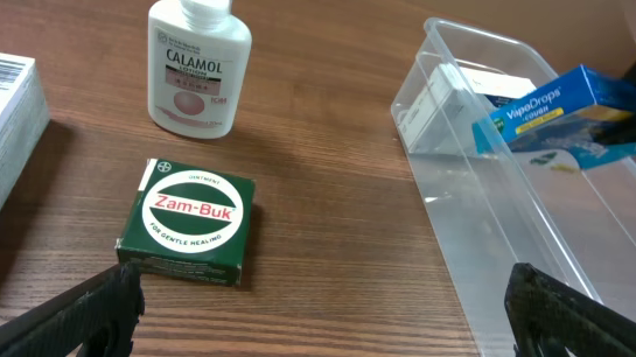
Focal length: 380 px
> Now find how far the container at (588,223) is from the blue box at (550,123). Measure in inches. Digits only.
4.8
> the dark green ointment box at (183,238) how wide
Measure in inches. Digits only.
2.5
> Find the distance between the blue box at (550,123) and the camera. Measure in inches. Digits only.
9.4
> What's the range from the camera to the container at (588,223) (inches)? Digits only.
12.0
